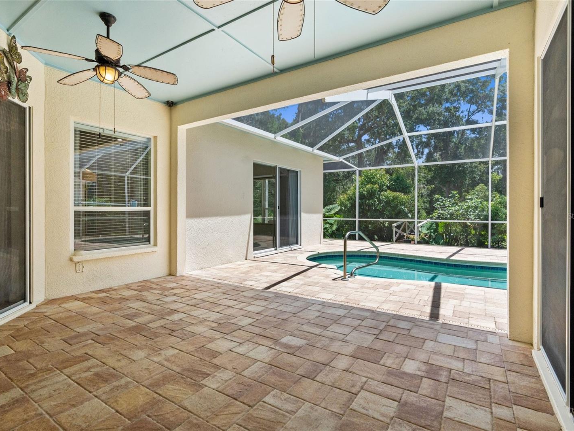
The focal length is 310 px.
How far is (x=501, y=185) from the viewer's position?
10789 millimetres

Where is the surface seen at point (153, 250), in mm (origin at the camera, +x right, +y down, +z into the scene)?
(-2087, 548, 4809)

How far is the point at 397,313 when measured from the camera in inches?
131

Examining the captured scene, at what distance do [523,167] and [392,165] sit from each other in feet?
23.4

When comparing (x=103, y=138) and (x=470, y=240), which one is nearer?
(x=103, y=138)

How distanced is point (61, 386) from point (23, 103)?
9.61 feet

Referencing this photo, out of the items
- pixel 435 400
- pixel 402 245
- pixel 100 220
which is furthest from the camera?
pixel 402 245

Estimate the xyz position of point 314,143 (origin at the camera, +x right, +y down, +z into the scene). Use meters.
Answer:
(0.71, -1.86, 8.06)

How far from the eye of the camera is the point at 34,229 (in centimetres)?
337

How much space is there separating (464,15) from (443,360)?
285 centimetres

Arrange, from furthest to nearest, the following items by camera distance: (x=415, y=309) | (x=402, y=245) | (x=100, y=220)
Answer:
(x=402, y=245), (x=100, y=220), (x=415, y=309)

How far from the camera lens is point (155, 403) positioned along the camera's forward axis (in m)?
1.75

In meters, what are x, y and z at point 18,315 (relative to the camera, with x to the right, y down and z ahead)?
(-2.74, 1.01, 3.10)

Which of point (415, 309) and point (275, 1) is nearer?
point (275, 1)

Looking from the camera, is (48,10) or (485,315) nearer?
(48,10)

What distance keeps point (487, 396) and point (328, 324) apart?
138 cm

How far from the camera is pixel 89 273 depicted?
13.4 ft

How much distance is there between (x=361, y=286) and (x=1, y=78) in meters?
4.66

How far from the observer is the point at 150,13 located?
2649 mm

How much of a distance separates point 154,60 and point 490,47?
3.40m

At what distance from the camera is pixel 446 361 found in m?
2.30

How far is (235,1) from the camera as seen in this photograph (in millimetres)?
2522

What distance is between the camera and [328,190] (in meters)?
12.6
